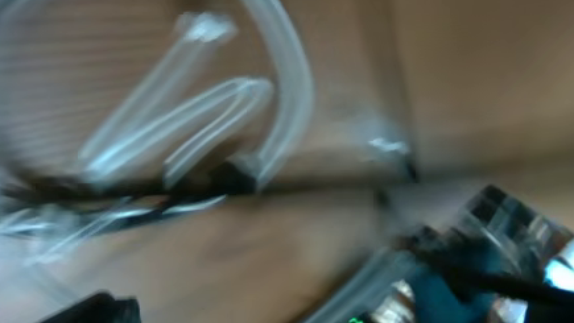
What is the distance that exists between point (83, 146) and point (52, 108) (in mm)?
20

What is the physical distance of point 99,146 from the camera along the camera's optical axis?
0.558ft

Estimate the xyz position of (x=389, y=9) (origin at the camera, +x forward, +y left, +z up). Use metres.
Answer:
(0.252, -0.062, 0.091)

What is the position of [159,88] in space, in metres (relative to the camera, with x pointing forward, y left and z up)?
(0.175, 0.049, 0.028)

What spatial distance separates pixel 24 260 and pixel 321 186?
0.183 meters

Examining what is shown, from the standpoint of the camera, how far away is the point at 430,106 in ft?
1.211

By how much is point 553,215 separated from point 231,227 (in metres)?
0.761

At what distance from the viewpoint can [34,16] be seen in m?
0.133

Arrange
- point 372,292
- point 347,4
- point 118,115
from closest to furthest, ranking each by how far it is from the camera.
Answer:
point 118,115
point 347,4
point 372,292

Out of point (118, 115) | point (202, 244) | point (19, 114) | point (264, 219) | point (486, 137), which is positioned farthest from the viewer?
point (486, 137)

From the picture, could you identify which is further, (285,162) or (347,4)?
(285,162)

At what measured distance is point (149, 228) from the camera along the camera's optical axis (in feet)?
0.693

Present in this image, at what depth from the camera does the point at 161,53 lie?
16.7cm

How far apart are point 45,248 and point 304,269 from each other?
0.221m

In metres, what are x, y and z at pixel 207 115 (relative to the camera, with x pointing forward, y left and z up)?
(0.199, 0.035, 0.021)

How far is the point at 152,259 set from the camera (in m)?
0.223

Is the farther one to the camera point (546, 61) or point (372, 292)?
point (546, 61)

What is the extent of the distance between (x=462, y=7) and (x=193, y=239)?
25.5 cm

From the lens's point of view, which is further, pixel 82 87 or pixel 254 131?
pixel 254 131

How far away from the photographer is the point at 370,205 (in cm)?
39.0

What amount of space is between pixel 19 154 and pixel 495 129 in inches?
22.32

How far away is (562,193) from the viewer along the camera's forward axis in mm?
755

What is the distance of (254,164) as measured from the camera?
240mm
